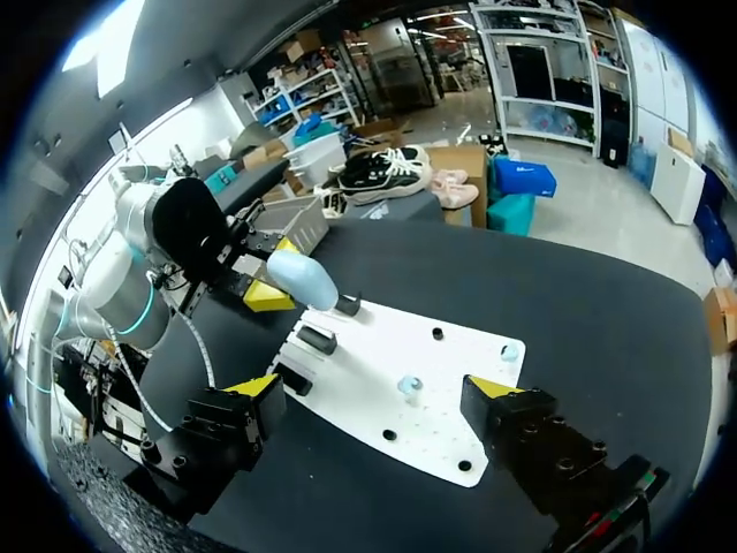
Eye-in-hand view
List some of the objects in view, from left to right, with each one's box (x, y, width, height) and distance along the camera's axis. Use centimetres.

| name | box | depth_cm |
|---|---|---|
| cardboard box | [243, 139, 45, 32] | 193.5 |
| gray plastic crate | [254, 196, 74, 60] | 42.9 |
| white perforated board | [268, 301, 257, 186] | 24.8 |
| black white sneaker | [339, 150, 93, 55] | 69.1 |
| cardboard box | [351, 119, 53, 37] | 226.7 |
| cardboard box | [426, 145, 62, 84] | 98.1 |
| pink shoe | [430, 181, 49, 29] | 77.1 |
| pink shoe | [433, 169, 36, 16] | 84.6 |
| teal box | [487, 195, 48, 41] | 97.8 |
| blue box | [494, 157, 62, 40] | 97.8 |
| light blue plastic piece | [501, 344, 18, 18] | 21.6 |

